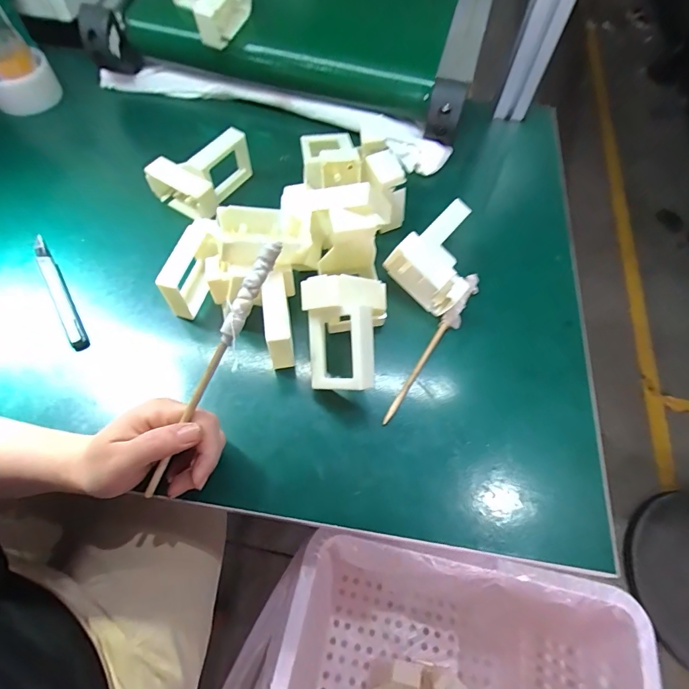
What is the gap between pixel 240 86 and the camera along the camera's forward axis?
53.3 cm

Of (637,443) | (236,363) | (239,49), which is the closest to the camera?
(236,363)

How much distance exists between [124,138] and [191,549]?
542 mm

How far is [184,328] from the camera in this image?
413mm

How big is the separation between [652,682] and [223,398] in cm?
49.5

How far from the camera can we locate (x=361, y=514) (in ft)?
1.096

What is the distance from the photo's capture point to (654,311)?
5.045ft

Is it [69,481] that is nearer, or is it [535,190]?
[69,481]

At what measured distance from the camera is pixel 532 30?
499mm

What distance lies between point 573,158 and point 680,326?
72.4cm

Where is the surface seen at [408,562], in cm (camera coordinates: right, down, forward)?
(7.0, 23.9, 45.4)

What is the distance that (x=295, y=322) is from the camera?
1.354 ft

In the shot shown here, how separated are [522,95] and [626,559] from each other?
1028 mm

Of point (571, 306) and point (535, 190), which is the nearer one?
point (571, 306)

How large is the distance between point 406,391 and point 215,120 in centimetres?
45.9

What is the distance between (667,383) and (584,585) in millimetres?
1315

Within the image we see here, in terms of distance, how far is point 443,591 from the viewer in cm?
67.6

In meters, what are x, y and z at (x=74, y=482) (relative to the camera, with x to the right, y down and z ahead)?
(-0.191, 0.097, 0.292)

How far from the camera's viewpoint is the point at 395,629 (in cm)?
66.2

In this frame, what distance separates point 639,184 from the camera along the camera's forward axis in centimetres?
166.4

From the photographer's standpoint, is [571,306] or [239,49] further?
[239,49]

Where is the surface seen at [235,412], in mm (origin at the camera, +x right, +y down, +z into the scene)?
(-97, 61, 370)

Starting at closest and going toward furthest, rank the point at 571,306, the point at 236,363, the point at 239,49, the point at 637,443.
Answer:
the point at 236,363, the point at 571,306, the point at 239,49, the point at 637,443
